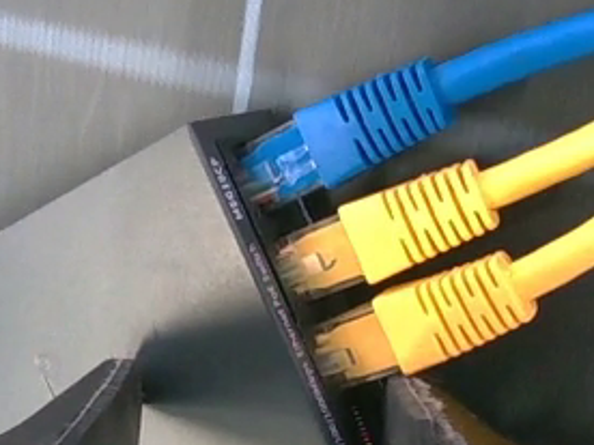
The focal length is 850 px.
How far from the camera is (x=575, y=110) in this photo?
13.0 centimetres

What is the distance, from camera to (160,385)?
0.144 metres

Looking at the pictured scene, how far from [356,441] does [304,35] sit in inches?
2.73

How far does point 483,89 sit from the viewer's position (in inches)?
5.11

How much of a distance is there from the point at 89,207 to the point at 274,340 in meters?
0.041

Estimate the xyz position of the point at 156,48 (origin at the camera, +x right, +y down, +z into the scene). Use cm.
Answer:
(-2.7, -3.3, 16.2)

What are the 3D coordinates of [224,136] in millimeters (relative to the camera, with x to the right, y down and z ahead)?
(-12, -14, 138)

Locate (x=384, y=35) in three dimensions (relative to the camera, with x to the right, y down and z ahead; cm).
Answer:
(1.4, -3.1, 14.1)

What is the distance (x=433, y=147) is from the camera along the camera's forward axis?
14.1 centimetres

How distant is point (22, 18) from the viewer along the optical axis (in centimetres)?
17.5

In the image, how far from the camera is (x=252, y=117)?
0.481ft

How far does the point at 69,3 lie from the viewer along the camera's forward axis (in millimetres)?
169

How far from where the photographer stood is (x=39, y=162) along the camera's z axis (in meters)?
0.182

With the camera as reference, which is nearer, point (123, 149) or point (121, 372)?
point (121, 372)

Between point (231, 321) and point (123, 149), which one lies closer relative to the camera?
point (231, 321)

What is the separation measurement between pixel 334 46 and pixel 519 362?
0.062 metres

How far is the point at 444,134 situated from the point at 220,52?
0.044 metres

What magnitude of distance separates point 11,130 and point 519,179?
0.367ft

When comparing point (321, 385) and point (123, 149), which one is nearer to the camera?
point (321, 385)

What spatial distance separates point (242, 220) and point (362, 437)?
4.1cm

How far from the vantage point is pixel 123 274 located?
0.470 feet
